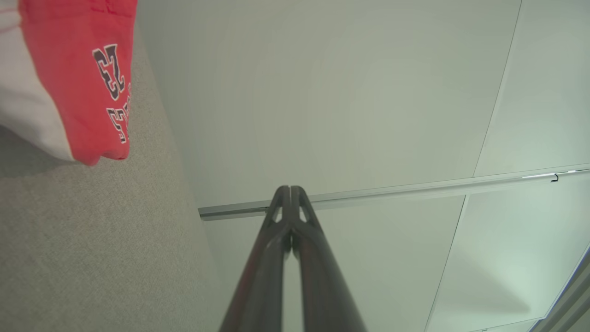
What distance is there between the pale wall at column 323, row 91 and the point at column 157, row 241? Tell me briefly.

approx 54.6 centimetres

Taking depth into account, what's the distance between the point at column 360, row 66 and the point at column 67, row 211? Tell me briefly.

Approximately 66.6 centimetres.

Need the closer of the point at column 333, row 99 and the point at column 67, row 211 to the camera. Tell me briefly.

Should be the point at column 67, row 211.

Find the depth of the point at column 360, row 66. Tell me briefly.

62.0 centimetres.

Estimate how far from the lens the pale wall at column 323, row 91 is. Tell me briefly.

Somewhere near 64.0 centimetres.

I'd like the distance from the camera to the point at column 157, row 241. Answer in a sentence.

I'd say 27.5 centimetres.

Compute the depth of the point at column 451, row 172 in camera coordinates. Answer in a sentence.

I'd estimate 80.2 centimetres.

What distance separates the point at column 472, row 73 from the camera? Tell me briefly.

Roughly 65.6 centimetres from the viewpoint.

